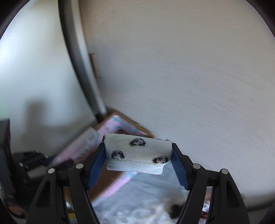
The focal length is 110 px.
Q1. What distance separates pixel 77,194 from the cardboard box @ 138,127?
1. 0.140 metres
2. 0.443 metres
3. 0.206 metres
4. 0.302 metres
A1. 4

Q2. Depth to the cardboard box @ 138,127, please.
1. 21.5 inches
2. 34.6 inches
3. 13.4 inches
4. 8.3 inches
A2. 3

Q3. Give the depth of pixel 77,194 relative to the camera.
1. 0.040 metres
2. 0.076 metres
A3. 1

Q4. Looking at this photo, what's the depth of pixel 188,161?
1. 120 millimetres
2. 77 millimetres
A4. 2

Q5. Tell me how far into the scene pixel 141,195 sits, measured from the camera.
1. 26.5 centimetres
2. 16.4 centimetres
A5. 1

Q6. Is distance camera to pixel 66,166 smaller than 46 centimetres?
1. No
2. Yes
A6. 2

